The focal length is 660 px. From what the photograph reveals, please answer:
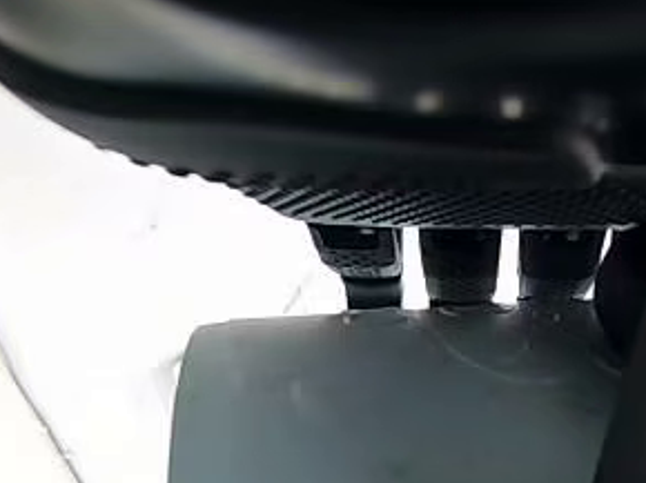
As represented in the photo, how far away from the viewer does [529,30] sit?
0.048m

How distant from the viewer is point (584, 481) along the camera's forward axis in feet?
0.264

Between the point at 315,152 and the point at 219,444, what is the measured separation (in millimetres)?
51

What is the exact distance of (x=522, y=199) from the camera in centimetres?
7.0

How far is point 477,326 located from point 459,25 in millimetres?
63

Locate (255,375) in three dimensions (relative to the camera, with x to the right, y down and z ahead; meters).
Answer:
(-0.010, 0.020, 0.102)

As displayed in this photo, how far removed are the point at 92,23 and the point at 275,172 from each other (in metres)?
0.019

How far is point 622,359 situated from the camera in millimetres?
93

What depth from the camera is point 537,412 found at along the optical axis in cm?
8.8

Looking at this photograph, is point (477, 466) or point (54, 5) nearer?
point (54, 5)

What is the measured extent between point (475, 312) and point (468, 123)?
0.194 feet

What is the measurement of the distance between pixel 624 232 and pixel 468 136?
0.165 feet

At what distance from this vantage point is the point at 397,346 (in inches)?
4.04

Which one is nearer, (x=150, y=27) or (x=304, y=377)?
(x=150, y=27)

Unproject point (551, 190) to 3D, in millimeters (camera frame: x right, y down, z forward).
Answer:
(22, -5, 64)

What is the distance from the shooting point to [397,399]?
0.095 metres

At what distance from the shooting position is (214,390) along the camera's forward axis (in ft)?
0.336

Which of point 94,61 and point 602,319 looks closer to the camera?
point 94,61

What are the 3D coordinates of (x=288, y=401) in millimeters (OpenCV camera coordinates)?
(-5, 23, 98)

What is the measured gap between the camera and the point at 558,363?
0.306 ft

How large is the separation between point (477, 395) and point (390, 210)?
0.098 feet
